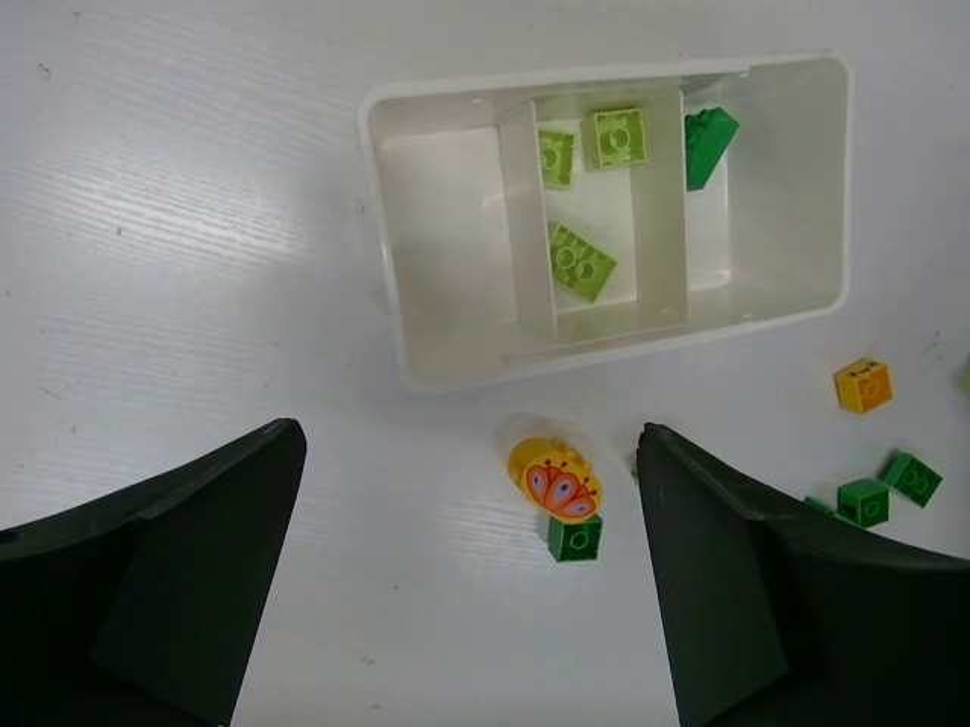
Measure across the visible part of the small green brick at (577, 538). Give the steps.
Real span ≈ 3.7 cm
Edges: (547, 538), (599, 538)
Span in pixels = 599 − 547 = 52 px
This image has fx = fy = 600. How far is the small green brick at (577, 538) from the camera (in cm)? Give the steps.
Distance from the camera = focal length × real span ÷ span in pixels = 600 × 3.7 ÷ 52 = 42.7 cm
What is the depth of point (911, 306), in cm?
48.0
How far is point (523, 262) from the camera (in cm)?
36.0
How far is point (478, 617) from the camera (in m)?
0.437
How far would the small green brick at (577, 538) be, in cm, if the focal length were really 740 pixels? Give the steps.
Distance from the camera = focal length × real span ÷ span in pixels = 740 × 3.7 ÷ 52 = 52.7 cm
